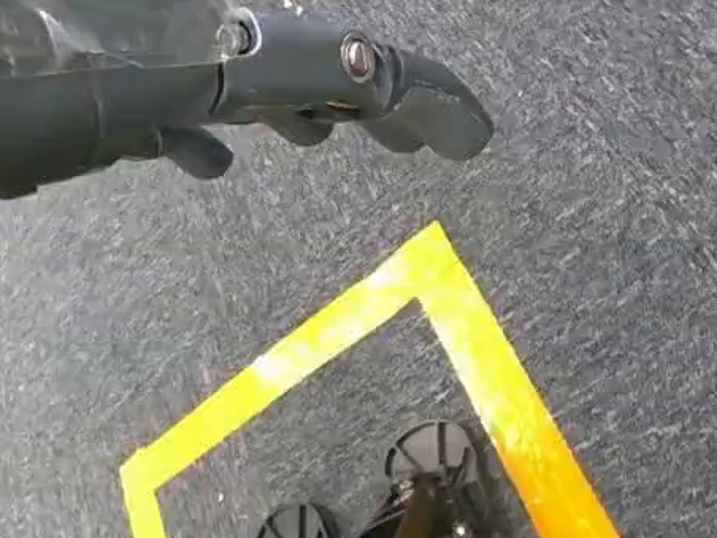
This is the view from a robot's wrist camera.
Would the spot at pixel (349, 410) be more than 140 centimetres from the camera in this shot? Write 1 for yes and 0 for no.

0

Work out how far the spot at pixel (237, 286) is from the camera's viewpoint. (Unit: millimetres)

707 millimetres.

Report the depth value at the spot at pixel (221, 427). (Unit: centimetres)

67.7 centimetres.

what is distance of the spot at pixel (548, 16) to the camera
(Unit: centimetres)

56.9 centimetres.

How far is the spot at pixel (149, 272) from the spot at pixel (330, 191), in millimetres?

268 millimetres.

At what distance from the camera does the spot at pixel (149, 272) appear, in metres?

0.795 metres.

